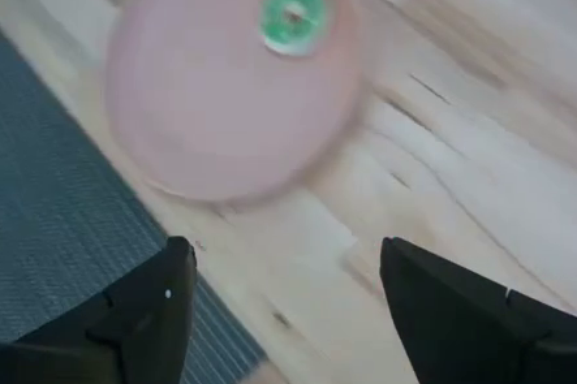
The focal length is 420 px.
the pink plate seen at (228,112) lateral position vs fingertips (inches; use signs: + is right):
-1.0
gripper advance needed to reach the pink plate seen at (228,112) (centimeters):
20.8
